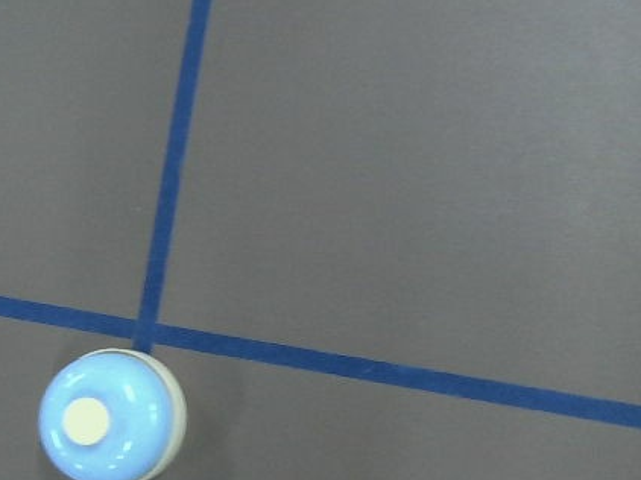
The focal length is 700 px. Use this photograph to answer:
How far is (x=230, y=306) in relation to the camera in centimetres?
33.2

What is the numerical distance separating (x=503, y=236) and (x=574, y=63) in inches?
3.55

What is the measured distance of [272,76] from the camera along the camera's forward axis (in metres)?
0.356

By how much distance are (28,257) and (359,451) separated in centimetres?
19.0

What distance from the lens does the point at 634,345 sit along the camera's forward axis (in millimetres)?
312

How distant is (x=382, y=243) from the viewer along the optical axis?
33.2cm

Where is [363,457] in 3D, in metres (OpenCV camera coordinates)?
(0.019, 0.098, 0.311)

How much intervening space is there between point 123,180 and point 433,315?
167mm

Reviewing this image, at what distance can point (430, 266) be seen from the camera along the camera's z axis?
0.327 meters

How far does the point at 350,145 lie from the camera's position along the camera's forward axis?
1.129 ft

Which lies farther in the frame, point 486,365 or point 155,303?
point 155,303

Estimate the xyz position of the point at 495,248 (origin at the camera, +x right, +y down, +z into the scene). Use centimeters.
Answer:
(8.0, 0.4, 32.7)

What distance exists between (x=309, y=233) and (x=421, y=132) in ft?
0.236

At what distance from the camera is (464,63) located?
348mm

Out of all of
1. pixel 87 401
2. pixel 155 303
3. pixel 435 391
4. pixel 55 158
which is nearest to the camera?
pixel 87 401

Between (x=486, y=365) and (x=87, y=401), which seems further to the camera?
(x=486, y=365)

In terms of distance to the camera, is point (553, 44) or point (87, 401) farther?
point (553, 44)

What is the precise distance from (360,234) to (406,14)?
11.3 cm

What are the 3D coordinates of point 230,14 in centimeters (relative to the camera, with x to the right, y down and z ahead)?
(-4.7, -11.5, 36.6)

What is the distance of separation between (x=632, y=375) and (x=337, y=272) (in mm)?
136

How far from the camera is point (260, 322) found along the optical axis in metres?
0.329

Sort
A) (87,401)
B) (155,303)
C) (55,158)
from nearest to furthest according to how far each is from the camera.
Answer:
(87,401)
(155,303)
(55,158)

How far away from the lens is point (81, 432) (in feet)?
0.918
